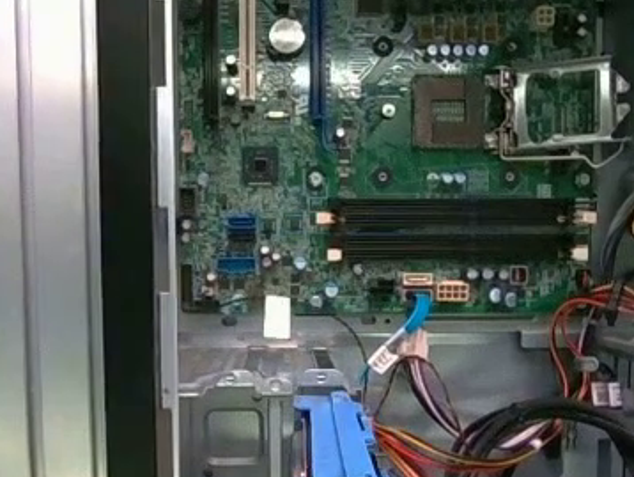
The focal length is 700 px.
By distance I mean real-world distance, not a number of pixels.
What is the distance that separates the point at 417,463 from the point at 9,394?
253 mm

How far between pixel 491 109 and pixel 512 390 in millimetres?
171

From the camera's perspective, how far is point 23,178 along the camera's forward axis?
427 millimetres

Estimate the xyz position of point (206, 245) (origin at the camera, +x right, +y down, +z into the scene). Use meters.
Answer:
(-0.066, 0.005, 0.414)

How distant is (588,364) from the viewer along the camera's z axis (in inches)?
15.34

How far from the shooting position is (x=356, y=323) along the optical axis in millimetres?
424

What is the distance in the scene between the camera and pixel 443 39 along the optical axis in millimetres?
422

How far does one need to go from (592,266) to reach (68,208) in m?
0.318

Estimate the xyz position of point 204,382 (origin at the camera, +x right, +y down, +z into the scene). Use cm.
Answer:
(-4.5, 5.8, 27.7)

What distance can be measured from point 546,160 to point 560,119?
0.028 metres

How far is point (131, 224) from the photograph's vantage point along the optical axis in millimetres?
258

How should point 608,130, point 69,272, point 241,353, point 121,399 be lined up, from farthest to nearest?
point 69,272 → point 608,130 → point 241,353 → point 121,399

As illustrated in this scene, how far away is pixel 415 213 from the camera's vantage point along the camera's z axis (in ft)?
1.358

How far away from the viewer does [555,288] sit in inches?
16.64

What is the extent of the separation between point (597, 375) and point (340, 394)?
20.6cm

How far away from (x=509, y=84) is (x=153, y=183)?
0.800ft

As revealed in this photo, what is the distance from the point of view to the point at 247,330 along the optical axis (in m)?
0.418

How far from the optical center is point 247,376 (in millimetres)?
273

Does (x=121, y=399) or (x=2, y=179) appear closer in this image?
(x=121, y=399)

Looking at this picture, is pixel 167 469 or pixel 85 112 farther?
pixel 85 112

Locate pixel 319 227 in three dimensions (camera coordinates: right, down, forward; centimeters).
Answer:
(0.1, -0.5, 41.7)

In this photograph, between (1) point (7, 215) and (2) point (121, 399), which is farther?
(1) point (7, 215)

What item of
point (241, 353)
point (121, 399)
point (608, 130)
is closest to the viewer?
point (121, 399)
